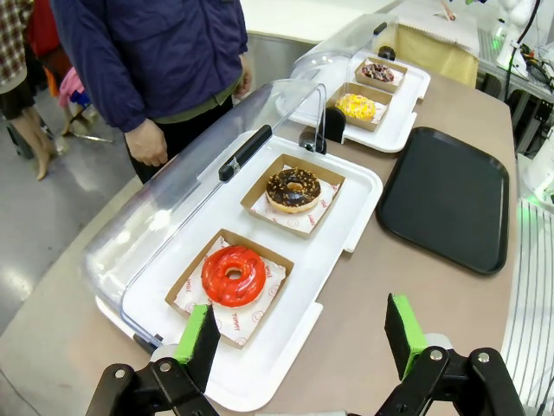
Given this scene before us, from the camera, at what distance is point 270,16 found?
4.036 ft

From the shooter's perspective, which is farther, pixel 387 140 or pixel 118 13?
pixel 387 140

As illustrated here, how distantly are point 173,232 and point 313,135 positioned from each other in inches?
17.49

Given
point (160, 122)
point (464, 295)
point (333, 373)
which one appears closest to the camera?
point (333, 373)

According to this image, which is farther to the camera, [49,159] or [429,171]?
[49,159]

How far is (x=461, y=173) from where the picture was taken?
600mm

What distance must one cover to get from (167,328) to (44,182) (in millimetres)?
2336

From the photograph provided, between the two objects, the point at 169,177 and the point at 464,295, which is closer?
the point at 169,177

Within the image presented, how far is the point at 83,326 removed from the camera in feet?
1.344

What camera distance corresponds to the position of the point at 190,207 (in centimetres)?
30.2

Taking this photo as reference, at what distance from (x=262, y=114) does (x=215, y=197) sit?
211 mm

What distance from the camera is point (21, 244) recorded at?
1647 millimetres

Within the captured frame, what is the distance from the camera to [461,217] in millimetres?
526

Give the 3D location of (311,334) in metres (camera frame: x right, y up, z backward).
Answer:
(0.047, -0.168, -0.408)

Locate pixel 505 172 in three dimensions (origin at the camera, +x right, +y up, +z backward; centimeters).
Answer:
(53.5, 9.5, -59.5)

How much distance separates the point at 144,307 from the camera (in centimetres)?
42.8

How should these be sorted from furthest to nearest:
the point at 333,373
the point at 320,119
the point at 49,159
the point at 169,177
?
the point at 49,159
the point at 320,119
the point at 333,373
the point at 169,177

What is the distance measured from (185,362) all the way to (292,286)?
360 mm

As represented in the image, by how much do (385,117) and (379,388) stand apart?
596 mm

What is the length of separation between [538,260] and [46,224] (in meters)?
2.525

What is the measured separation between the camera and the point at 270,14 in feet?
4.097

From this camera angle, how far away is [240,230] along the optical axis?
0.514m

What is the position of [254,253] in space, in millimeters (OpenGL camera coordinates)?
(-32, -59, -451)
